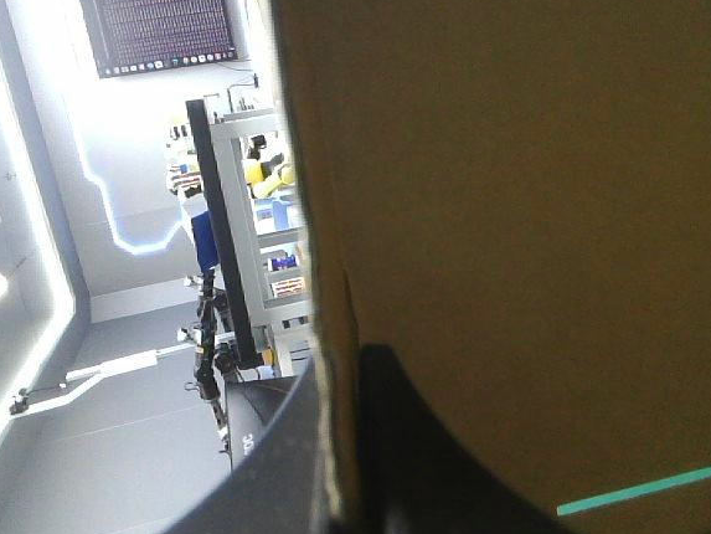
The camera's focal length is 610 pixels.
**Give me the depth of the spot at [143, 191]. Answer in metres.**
approx. 4.707 metres

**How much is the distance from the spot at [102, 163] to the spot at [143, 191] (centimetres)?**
approx. 35.6 centimetres

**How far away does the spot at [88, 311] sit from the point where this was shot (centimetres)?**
approx. 489.6 centimetres

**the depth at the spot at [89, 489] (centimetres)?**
approx. 349.5 centimetres

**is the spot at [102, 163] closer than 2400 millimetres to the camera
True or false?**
false

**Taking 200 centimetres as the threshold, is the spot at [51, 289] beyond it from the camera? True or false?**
true

